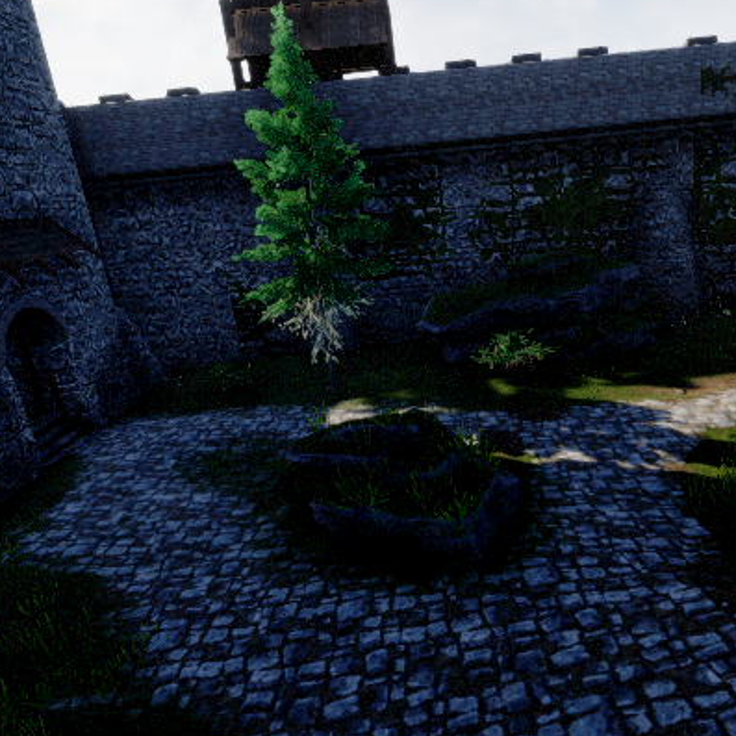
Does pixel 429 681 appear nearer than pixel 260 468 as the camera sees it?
Yes

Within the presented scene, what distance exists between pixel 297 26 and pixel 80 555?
67.7 ft

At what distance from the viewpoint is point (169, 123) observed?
2413 cm

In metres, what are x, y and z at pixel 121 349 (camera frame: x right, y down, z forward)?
(-8.50, -0.67, 22.32)

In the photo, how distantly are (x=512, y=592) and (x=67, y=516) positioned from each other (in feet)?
32.8

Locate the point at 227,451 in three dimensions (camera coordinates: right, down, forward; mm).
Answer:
(-3635, 2206, 16434)

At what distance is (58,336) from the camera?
1928 centimetres

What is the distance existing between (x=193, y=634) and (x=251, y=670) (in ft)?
4.59

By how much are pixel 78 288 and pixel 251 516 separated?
1164 centimetres

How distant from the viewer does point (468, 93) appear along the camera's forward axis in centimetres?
2277

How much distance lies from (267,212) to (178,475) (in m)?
7.16

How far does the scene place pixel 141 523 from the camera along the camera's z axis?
42.4 feet

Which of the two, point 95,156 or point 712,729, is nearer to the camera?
point 712,729

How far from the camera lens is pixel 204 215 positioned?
25561 millimetres

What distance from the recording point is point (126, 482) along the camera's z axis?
594 inches

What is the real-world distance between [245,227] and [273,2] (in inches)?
350

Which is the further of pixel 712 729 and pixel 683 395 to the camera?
pixel 683 395

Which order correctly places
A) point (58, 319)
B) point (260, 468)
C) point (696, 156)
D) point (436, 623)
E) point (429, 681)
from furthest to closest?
1. point (696, 156)
2. point (58, 319)
3. point (260, 468)
4. point (436, 623)
5. point (429, 681)

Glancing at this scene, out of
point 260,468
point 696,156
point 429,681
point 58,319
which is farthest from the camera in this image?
point 696,156

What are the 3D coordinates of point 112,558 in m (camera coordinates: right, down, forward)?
(-4.63, 3.52, 11.71)

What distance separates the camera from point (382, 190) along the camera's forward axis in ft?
80.7

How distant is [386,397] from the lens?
18081 mm

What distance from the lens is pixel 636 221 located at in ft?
78.7
